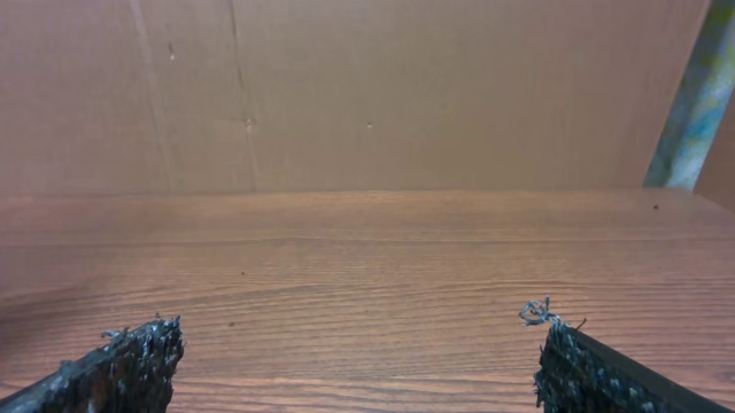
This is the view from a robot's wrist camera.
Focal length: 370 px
Estimate the camera's range to point (298, 363).
a: 31cm b: 46cm
a
Point (394, 156) closer than point (78, 272)?
a: No b: Yes
a
What's the range from the camera to point (609, 272)?
a: 81cm b: 42cm
b
